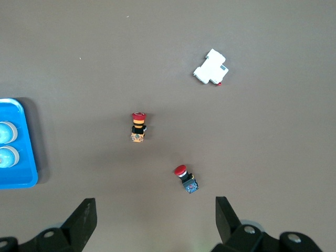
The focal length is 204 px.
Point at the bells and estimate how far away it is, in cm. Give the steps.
Pixel: (5, 132)
Endpoints: (8, 122), (8, 143)
Size in pixels = 143 - 122 = 21 px
True size ≈ 6.0 cm
Distance from the camera = focal length · true size / size in pixels = 204 · 6.0 / 21 = 58.3 cm
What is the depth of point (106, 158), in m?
0.598
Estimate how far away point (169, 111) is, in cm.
56.4
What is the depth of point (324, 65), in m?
0.523
